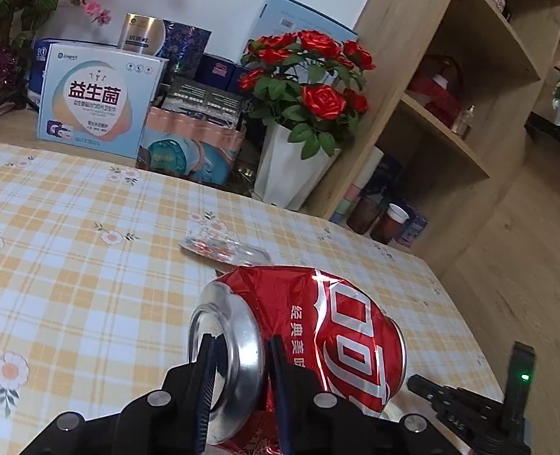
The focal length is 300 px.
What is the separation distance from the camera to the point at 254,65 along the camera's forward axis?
656mm

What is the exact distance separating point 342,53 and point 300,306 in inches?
24.21

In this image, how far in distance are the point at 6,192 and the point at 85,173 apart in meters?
0.15

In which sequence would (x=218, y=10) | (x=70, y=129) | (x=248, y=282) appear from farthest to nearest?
1. (x=218, y=10)
2. (x=70, y=129)
3. (x=248, y=282)

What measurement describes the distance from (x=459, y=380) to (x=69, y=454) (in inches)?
25.05

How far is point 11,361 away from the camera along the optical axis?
17.0 cm

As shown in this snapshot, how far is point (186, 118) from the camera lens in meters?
0.54

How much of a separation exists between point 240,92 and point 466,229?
77.0cm

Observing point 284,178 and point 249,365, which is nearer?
point 249,365

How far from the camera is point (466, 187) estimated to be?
0.80 metres

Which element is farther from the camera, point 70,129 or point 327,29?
point 327,29

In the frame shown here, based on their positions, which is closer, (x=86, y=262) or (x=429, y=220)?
(x=86, y=262)

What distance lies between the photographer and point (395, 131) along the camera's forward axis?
0.98 metres

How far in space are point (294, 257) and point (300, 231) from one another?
0.10 m

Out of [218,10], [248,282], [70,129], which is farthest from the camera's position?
[218,10]

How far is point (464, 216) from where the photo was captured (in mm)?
798

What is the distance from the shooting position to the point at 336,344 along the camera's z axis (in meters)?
0.12

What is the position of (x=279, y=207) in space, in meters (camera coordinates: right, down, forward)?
(-0.001, -0.044, 0.664)

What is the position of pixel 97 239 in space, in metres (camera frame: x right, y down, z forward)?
(-0.239, 0.011, 0.347)

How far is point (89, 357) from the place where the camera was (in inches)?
8.74

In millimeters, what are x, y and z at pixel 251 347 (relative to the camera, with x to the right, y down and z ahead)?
(-9, 43, 102)

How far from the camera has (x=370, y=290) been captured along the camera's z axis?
564mm

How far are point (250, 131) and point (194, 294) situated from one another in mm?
576
